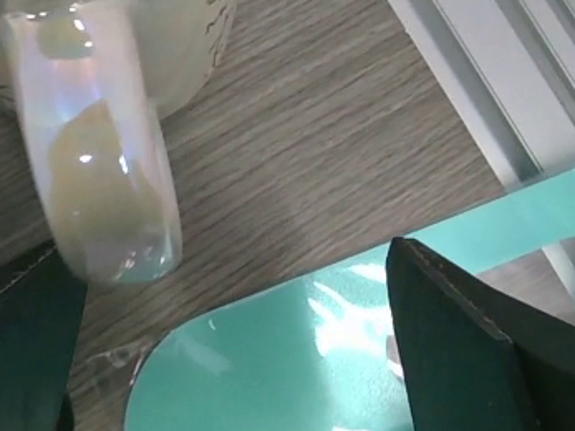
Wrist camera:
[request] What's nearer the camera in this picture, the point at (x=284, y=380) or the point at (x=469, y=48)?
[reply] The point at (x=284, y=380).
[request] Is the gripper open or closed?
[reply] The gripper is open.
[request] I need to know which of the mug handle at (x=101, y=179) and the point at (x=415, y=40) is farther from the camera.
[reply] The point at (x=415, y=40).
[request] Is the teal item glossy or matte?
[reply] The teal item is glossy, with bright reflections on it.
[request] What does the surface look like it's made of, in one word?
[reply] Wood
